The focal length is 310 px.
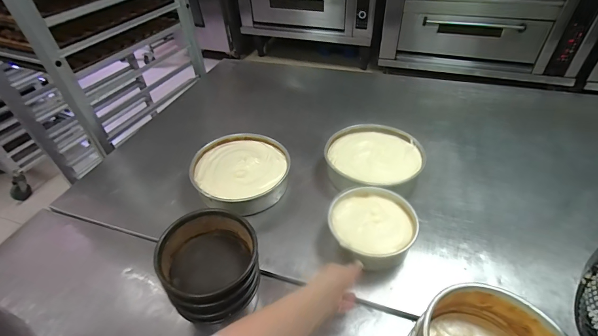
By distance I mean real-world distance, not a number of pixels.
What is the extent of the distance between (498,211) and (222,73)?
48.98 inches

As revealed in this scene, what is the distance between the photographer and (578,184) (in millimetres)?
821

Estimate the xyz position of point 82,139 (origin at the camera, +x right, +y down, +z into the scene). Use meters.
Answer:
(-1.061, -0.140, 1.524)

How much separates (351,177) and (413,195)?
16.6cm

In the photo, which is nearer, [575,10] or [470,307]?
[470,307]

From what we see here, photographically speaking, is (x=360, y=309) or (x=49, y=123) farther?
(x=49, y=123)

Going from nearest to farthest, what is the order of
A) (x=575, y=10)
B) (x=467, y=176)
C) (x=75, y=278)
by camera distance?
(x=75, y=278) → (x=467, y=176) → (x=575, y=10)

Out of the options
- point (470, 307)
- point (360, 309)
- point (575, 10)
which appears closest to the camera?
point (470, 307)

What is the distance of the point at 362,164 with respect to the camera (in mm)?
837

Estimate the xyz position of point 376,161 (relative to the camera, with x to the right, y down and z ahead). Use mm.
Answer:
(209, -18, 840)

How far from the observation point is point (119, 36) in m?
1.134

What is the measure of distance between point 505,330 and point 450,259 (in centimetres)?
23.6

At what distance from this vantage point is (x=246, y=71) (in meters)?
1.522

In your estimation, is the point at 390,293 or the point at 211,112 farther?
the point at 211,112

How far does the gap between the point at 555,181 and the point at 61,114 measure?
188.8cm

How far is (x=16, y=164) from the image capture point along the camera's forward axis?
6.058ft

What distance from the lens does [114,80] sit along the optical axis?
148.9 centimetres

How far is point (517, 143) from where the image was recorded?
0.944 meters

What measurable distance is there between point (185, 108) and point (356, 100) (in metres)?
0.762

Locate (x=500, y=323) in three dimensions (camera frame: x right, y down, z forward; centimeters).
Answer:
(28.9, 22.2, 44.6)

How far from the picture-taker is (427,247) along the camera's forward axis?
0.694 metres

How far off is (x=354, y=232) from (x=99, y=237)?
2.105ft

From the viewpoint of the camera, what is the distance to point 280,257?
2.216ft
